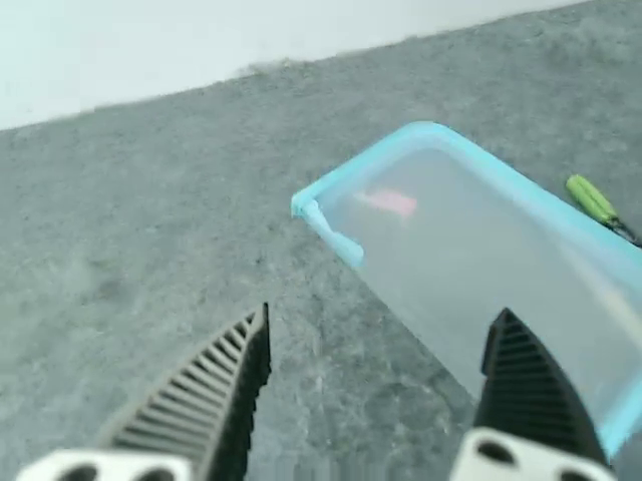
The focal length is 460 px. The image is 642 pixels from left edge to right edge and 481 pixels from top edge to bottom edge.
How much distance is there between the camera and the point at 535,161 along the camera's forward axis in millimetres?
282

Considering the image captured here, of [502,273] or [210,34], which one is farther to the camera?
[210,34]

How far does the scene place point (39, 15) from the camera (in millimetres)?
325

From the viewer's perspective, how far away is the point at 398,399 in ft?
0.735

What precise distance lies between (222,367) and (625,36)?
14.71 inches

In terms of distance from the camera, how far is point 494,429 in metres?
0.081

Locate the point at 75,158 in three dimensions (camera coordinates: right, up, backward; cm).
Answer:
(-16.0, 5.5, -30.6)

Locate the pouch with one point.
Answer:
(471,261)

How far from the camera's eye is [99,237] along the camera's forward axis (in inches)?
10.81

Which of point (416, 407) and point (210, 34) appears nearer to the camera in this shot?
point (416, 407)

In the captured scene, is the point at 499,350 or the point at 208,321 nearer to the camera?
the point at 499,350

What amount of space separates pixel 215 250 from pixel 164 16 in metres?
0.190

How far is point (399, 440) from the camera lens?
0.215 metres

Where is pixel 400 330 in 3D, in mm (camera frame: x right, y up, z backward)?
(45, -47, -238)

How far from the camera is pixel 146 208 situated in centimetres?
28.2

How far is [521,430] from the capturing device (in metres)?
0.080

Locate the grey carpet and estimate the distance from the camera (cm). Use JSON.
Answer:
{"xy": [151, 230], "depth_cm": 27.4}

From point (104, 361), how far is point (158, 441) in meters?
0.184

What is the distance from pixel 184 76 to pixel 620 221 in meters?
0.307
